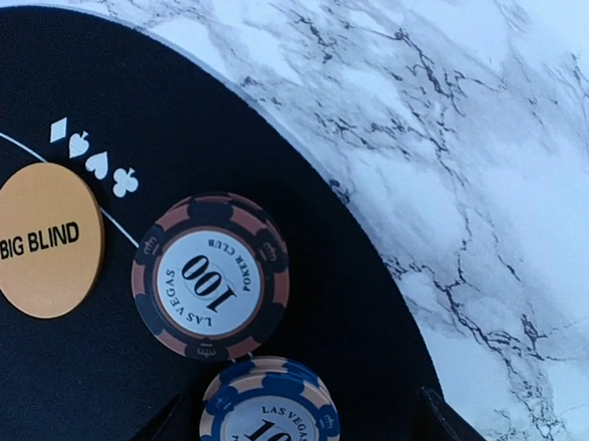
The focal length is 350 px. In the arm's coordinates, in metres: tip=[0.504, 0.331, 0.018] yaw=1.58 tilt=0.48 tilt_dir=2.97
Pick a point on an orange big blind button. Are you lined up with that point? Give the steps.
Orange big blind button: pixel (44, 223)
Spot straight below the gripper: (305, 414)
Offset right in the picture ≈ -0.079 m
Offset up in the picture ≈ 0.058 m
Picture right, in the arm's axes = (cos(yaw), sin(yaw)) = (cos(1.58), sin(1.58)) = (-0.009, 1.000)
Picture up, in the arm's axes = (-sin(yaw), cos(yaw)) = (-1.000, -0.009)
Move = offset right * picture right + offset up * picture up = -0.079 * (-0.009, 1.000) + 0.058 * (-1.000, -0.009) = (-0.057, -0.080) m
Target = tip + move = (0.504, 0.331) + (-0.057, -0.080) = (0.447, 0.251) m
Distance to move = sqrt((-0.057)^2 + (-0.080)^2) = 0.098 m
Lined up (within 0.02 m)? 0.098 >= 0.02, so no
